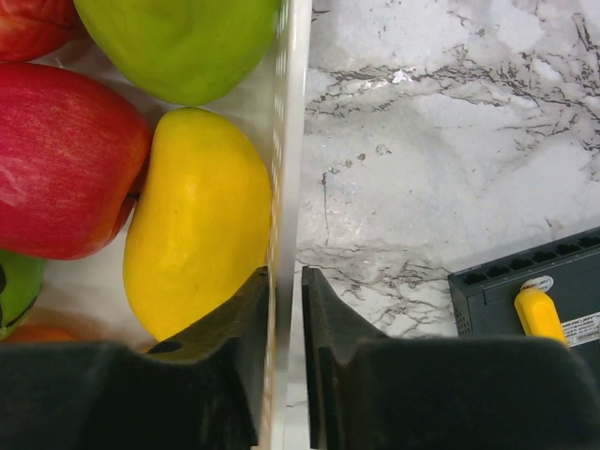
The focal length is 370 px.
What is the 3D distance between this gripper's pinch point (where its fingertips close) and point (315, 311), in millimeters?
54

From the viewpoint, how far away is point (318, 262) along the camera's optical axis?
0.734ft

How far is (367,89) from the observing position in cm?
18.9

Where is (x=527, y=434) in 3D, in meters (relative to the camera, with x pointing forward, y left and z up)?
(0.029, -0.018, -0.016)

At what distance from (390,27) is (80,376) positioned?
19.5 centimetres

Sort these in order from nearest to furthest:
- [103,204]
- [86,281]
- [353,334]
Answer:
1. [353,334]
2. [103,204]
3. [86,281]

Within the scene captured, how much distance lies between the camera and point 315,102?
189 millimetres

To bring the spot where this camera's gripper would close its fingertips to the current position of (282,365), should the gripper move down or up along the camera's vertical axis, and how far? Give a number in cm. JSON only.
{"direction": "down", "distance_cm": 3.4}

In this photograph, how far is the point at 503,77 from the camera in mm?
193

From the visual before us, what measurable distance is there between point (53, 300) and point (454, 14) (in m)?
0.264

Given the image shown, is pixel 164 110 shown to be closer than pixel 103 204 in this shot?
No

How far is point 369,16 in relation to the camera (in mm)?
177

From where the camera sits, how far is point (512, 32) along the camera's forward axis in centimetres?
18.5

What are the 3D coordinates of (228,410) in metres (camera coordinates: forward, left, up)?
(0.063, 0.013, -0.032)

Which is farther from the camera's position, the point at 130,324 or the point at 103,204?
the point at 130,324

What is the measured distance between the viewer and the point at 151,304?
0.518 ft

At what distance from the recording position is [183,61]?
12.3 cm

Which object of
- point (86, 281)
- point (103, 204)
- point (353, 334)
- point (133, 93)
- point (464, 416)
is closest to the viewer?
point (464, 416)

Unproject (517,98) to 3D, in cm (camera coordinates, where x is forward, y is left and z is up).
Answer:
(19.7, -11.7, 7.0)

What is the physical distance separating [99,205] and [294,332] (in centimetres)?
15.0

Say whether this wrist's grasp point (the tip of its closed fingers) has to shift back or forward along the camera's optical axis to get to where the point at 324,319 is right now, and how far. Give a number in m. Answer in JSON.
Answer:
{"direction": "back", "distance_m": 0.059}

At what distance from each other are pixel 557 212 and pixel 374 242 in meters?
0.116

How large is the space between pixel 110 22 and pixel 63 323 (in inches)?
6.95

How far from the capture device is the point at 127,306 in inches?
8.48

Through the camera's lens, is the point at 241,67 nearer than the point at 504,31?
Yes

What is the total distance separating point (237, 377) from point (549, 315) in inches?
7.94

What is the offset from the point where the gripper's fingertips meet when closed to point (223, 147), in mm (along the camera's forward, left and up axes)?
(2, 27, 52)
